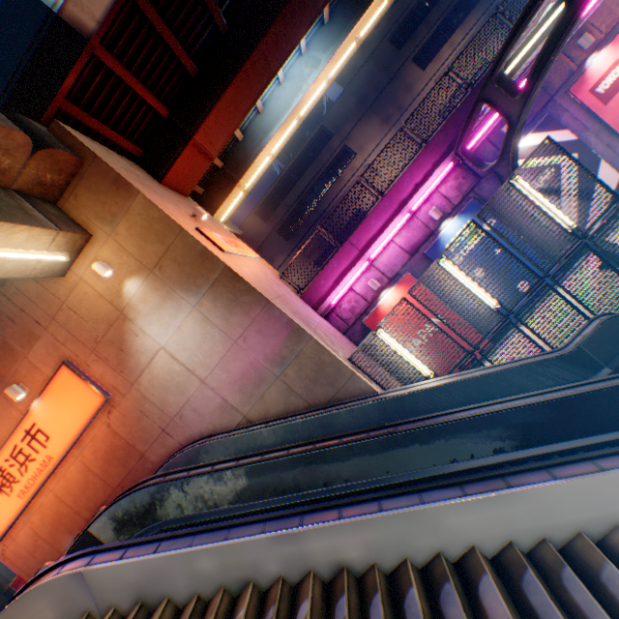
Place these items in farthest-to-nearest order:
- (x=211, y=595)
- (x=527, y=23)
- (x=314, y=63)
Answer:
1. (x=314, y=63)
2. (x=527, y=23)
3. (x=211, y=595)

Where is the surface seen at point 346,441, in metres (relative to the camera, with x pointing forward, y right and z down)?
(6.02, 0.72, 2.57)

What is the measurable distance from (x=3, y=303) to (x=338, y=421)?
1017 cm

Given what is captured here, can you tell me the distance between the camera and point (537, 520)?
152 inches

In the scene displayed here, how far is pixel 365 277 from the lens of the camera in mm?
12180

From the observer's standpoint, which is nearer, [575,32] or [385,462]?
[385,462]

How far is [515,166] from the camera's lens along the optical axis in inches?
366

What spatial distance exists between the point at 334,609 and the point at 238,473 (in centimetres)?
308

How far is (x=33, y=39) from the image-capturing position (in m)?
8.12

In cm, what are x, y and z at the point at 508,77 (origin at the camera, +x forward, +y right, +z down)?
(716, 460, -536)

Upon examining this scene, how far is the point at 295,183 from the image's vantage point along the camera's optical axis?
3312 centimetres

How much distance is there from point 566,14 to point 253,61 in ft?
31.6

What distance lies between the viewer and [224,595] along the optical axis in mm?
4281

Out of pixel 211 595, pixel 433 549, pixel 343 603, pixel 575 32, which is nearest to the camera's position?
pixel 343 603

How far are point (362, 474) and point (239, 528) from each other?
8.41ft

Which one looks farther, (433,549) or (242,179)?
(242,179)

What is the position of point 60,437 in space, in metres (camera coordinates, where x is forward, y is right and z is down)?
(9.12, -7.34, 3.78)

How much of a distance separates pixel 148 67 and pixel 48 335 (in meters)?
8.88

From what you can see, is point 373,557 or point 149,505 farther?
point 149,505

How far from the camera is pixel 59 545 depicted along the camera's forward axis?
9773mm

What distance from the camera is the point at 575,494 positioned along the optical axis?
3787 millimetres

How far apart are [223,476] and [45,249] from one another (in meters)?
6.86

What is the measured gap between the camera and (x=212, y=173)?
16.9m
